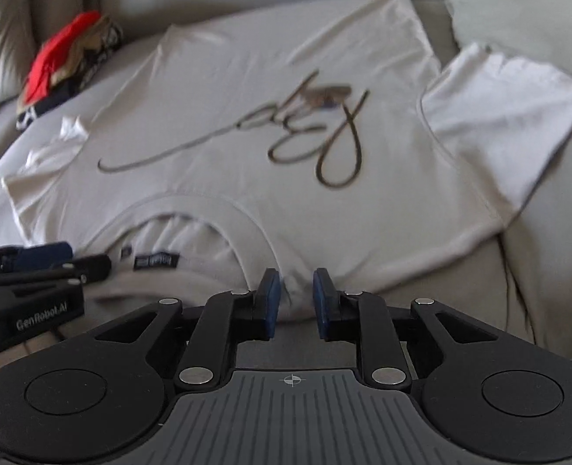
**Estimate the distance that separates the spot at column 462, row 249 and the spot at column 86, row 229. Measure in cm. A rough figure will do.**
26 cm.

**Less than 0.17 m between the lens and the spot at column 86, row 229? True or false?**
False.

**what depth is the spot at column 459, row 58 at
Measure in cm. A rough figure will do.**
26 cm.

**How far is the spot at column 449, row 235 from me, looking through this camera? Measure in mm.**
165 mm.

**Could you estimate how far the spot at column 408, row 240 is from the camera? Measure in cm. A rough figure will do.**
17 cm.

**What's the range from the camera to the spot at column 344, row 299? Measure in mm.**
98 mm.

